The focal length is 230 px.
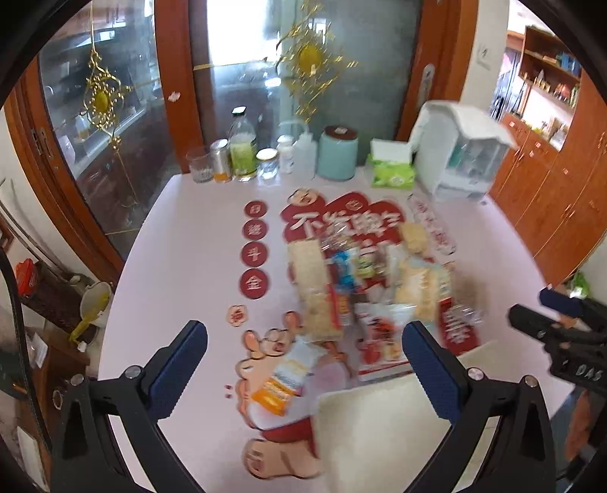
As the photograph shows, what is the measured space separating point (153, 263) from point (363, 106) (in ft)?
2.215

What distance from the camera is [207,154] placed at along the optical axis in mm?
535

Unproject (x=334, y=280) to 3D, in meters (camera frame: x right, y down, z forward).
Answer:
(0.057, 0.041, 0.402)

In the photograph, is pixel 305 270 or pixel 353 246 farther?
pixel 353 246

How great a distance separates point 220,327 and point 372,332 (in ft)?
0.769

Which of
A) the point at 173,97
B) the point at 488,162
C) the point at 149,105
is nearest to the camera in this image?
the point at 173,97

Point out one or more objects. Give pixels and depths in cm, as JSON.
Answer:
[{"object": "orange-and-white packet", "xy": [288, 375], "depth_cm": 29.4}]

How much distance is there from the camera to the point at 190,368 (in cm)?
8.6

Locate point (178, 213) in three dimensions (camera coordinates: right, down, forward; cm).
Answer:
(-30.5, -10.6, 51.0)

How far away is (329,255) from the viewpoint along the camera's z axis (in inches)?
17.47

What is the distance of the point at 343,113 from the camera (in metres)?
0.570

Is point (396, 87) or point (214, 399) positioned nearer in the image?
point (214, 399)

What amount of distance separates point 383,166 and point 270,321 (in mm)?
485

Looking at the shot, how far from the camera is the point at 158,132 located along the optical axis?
131.4 cm

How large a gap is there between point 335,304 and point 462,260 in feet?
1.173

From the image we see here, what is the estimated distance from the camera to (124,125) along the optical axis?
3.529 feet

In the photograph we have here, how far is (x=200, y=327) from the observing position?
0.100 metres

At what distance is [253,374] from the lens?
30.8cm
